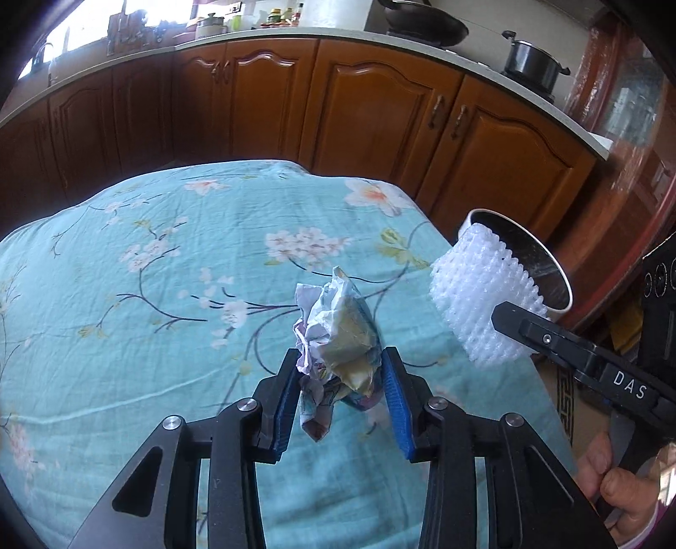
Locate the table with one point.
127,338
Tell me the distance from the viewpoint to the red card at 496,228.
Not in view.
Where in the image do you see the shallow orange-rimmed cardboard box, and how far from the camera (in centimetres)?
Shallow orange-rimmed cardboard box not found.
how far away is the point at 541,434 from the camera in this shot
15.1 centimetres.
